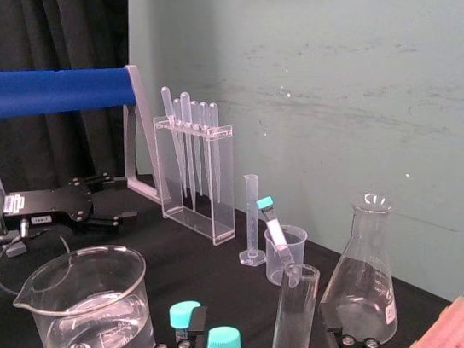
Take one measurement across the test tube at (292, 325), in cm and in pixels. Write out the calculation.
Physical size ≈ 1.8 cm
Edges: (275, 323), (312, 328)
Size in pixels = √((312 − 275)² + (328 − 323)²) = 37 px
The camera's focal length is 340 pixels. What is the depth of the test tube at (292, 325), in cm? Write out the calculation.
Distance from the camera = focal length × physical size / size in pixels = 340 × 1.8 / 37 = 16.5 cm
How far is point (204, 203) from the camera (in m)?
0.703
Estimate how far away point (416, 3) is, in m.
0.575
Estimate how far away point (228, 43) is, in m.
0.943
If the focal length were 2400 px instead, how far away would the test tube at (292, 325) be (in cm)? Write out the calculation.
Distance from the camera = focal length × physical size / size in pixels = 2400 × 1.8 / 37 = 116.8 cm
